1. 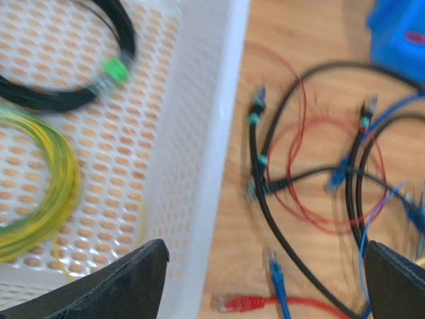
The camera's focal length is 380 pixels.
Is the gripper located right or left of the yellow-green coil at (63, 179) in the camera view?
right

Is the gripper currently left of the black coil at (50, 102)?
no

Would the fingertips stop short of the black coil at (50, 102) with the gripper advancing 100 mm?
yes

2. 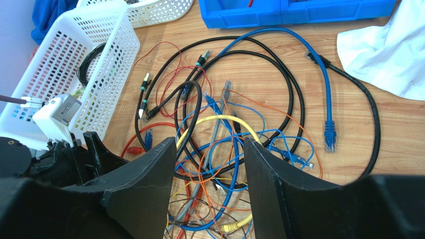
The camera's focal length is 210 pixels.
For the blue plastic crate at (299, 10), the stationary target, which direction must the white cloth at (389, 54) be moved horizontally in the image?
left

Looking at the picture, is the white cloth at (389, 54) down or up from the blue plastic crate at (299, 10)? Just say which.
down

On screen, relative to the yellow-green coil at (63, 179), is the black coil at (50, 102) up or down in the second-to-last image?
up

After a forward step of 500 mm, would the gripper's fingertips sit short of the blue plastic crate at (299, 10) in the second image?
no

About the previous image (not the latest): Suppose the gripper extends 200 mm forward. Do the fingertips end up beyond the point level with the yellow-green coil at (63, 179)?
yes

